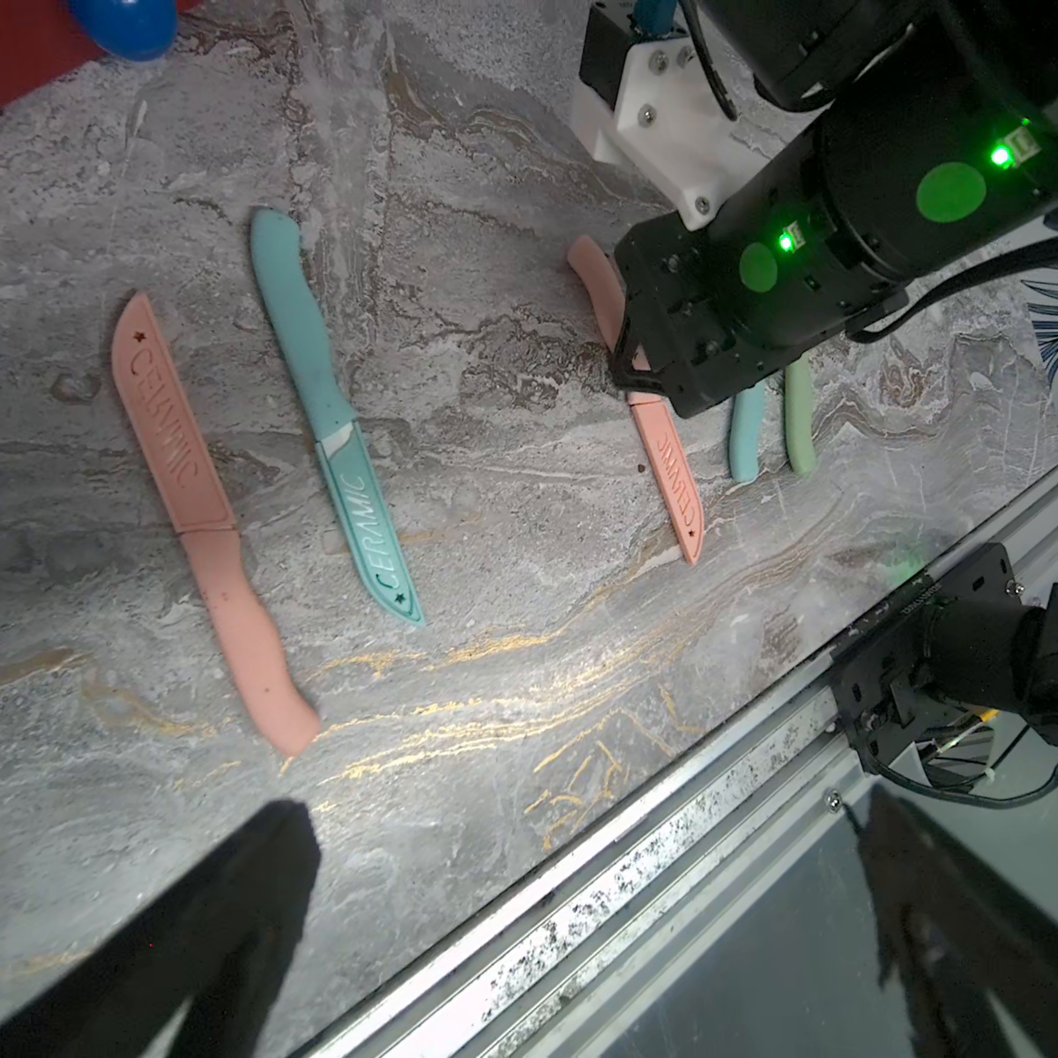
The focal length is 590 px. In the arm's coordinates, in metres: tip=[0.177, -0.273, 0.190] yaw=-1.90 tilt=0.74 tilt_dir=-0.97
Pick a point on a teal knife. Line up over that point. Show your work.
Teal knife: pixel (325, 404)
Where the gripper would land: (393, 667)
Gap right in the image ≈ -0.031 m
Gap up in the image ≈ 0.103 m
Image right, in the arm's axes = (cos(yaw), sin(yaw)) = (cos(-1.90), sin(-1.90)) = (-0.323, -0.946)
Image up, in the arm's axes = (-sin(yaw), cos(yaw)) = (0.946, -0.323)
Move = gap right × image right + gap up × image up = -0.031 × (-0.323, -0.946) + 0.103 × (0.946, -0.323) = (0.107, -0.004) m
New position = tip + move = (0.177, -0.273) + (0.107, -0.004) = (0.284, -0.277) m
Distance to move = √(0.107² + (-0.004)²) = 0.107 m
Already lined up (within 0.02 m)? 0.107 ≥ 0.02, so no
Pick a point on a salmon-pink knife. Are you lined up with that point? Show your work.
Salmon-pink knife: pixel (197, 487)
Where the gripper would land: (393, 667)
Gap right in the image ≈ -0.073 m
Gap up in the image ≈ 0.069 m
Image right, in the arm's axes = (cos(yaw), sin(yaw)) = (cos(-1.90), sin(-1.90)) = (-0.323, -0.946)
Image up, in the arm's axes = (-sin(yaw), cos(yaw)) = (0.946, -0.323)
Move = gap right × image right + gap up × image up = -0.073 × (-0.323, -0.946) + 0.069 × (0.946, -0.323) = (0.089, 0.047) m
New position = tip + move = (0.177, -0.273) + (0.089, 0.047) = (0.266, -0.226) m
Distance to move = √(0.089² + 0.047²) = 0.101 m
Lined up (within 0.02 m)? 0.101 ≥ 0.02, so no
